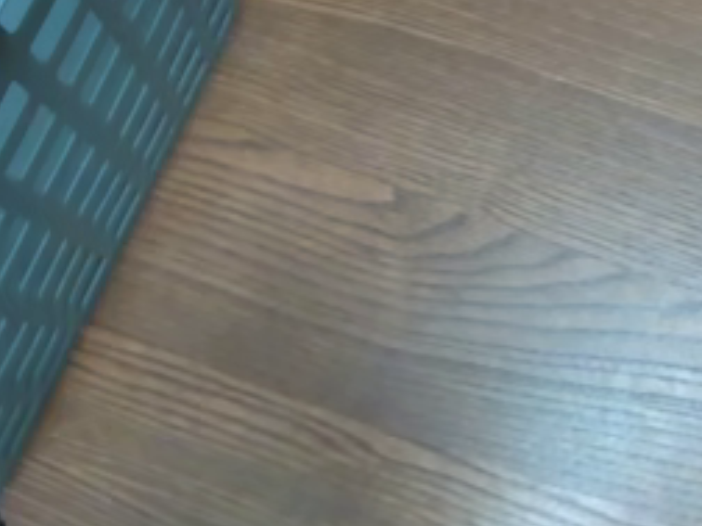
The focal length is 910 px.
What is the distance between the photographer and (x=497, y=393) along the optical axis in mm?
467

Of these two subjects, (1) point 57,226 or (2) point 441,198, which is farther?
(2) point 441,198

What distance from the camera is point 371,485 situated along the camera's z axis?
466 millimetres

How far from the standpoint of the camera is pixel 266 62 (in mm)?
508

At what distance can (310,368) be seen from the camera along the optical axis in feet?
1.57

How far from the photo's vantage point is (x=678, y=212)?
47.3 cm

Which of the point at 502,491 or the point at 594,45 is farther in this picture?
the point at 594,45

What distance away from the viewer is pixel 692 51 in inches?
19.19

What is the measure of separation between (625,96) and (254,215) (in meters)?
0.21

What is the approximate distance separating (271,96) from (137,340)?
148 millimetres

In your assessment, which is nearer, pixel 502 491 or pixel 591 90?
pixel 502 491

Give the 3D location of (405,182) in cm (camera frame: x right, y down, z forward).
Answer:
(3.1, -4.4, 49.0)

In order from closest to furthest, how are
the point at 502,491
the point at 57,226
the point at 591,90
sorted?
1. the point at 57,226
2. the point at 502,491
3. the point at 591,90

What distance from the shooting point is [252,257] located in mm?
491

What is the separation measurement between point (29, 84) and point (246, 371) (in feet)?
0.73

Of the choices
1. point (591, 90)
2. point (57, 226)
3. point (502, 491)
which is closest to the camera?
point (57, 226)

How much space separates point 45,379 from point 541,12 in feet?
1.05

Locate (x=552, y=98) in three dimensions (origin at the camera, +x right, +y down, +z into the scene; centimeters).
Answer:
(11.3, -9.1, 49.0)

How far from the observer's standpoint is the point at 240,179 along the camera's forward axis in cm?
49.9

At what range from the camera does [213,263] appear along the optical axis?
0.49 metres

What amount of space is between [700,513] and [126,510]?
11.42 inches

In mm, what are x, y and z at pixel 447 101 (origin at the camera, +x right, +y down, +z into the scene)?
(54, -89, 495)
